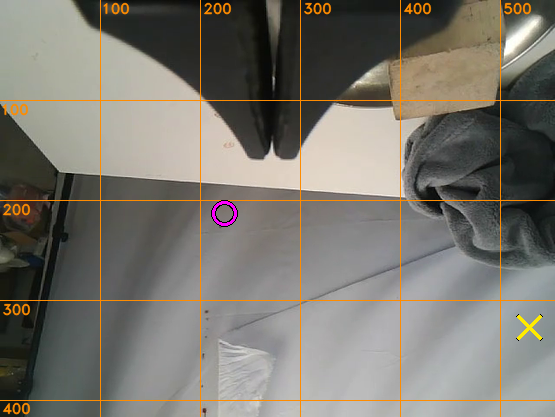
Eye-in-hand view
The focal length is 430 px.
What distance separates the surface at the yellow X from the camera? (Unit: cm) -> 113.4cm
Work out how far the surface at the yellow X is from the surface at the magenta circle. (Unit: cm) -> 89.3cm
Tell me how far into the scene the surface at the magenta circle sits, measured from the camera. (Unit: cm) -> 129.2cm
